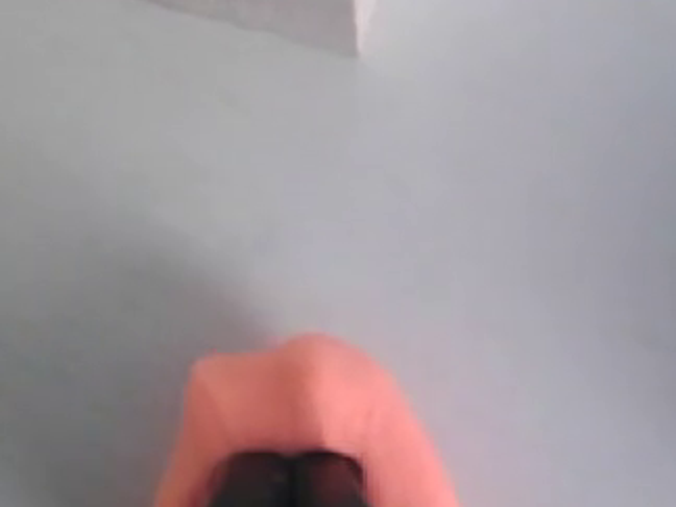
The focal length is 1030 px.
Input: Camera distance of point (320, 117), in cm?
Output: 15.1 cm
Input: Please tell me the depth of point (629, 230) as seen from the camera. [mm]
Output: 145 mm
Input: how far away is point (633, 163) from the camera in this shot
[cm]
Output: 14.7 cm
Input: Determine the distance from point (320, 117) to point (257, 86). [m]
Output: 0.011 m
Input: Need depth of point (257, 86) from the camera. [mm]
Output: 152 mm
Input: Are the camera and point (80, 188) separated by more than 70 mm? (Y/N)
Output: Y
